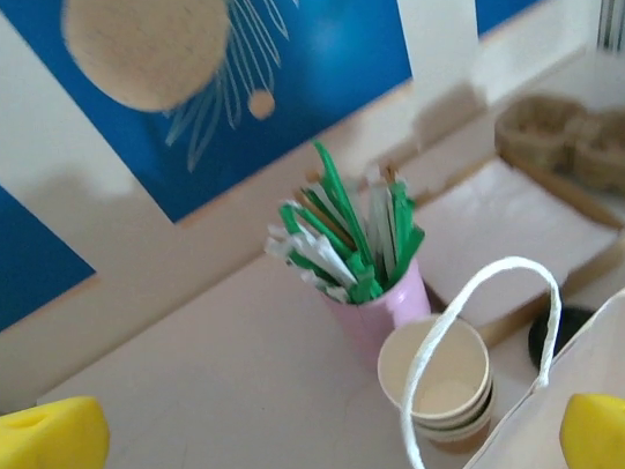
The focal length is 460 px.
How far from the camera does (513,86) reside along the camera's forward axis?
0.794 metres

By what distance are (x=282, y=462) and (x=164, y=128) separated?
1.377 ft

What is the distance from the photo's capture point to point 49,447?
0.253 ft

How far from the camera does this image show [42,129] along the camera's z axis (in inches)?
20.17

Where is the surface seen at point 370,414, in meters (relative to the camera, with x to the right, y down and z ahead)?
(0.065, 0.201, 0.499)

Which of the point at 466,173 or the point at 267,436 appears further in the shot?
the point at 466,173

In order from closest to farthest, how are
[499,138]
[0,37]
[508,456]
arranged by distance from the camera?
[508,456] < [0,37] < [499,138]

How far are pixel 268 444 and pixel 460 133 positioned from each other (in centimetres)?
56.9

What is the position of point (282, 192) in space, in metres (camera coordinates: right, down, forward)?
(-0.045, -0.064, 0.700)

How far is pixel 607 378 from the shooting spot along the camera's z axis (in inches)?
10.73

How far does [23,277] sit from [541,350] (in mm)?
627

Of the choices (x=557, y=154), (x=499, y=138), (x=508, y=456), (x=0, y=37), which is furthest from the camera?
(x=499, y=138)

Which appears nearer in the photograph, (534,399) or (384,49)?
(534,399)

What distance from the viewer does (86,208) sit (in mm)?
580

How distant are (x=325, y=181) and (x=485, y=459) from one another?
10.98 inches

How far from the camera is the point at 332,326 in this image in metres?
0.597

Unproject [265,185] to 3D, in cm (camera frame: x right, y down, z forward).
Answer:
(-7.0, -7.2, 68.0)

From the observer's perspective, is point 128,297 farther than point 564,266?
Yes

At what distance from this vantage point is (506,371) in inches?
18.84

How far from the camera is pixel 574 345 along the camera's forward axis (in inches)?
9.25

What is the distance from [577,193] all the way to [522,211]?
0.213ft

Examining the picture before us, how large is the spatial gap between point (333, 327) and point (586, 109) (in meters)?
0.443

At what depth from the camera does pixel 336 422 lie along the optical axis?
50.6 cm
